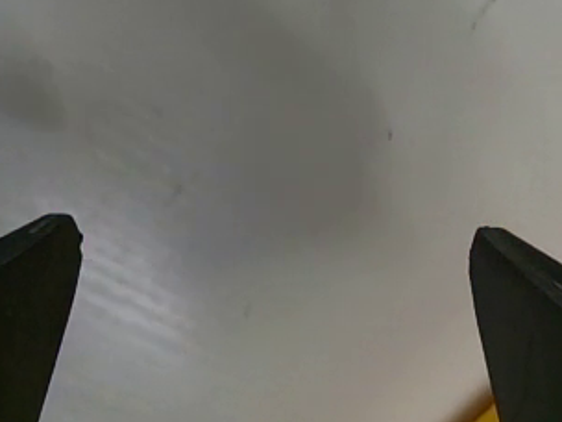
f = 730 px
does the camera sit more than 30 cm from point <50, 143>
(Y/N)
N

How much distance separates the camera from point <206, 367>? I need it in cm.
21.7 cm

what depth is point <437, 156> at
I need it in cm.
20.5 cm

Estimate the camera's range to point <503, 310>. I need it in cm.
12.6 cm

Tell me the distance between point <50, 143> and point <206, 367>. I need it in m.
0.086 m

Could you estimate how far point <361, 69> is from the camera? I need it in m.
0.182 m

